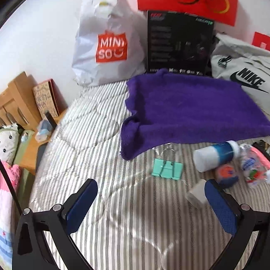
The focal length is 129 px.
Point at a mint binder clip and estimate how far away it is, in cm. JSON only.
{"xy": [167, 167], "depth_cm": 18.5}
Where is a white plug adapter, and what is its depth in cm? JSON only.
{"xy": [196, 195], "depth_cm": 14.5}
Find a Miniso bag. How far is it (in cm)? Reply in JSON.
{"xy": [109, 46], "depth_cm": 25.0}
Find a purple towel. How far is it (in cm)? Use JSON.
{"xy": [191, 111], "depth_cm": 27.1}
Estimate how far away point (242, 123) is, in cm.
25.4
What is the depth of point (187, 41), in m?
0.299
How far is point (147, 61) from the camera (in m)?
0.365
